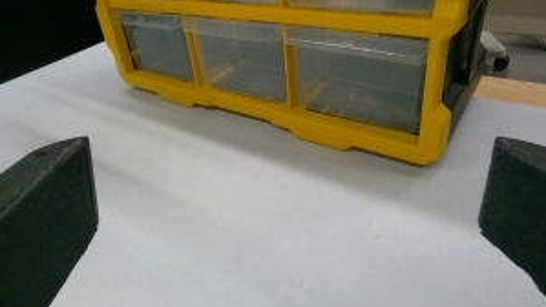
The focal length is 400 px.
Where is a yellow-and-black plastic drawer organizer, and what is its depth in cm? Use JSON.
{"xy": [291, 13], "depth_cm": 31.8}
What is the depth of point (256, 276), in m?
0.245
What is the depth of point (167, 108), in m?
0.457
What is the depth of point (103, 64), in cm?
61.8
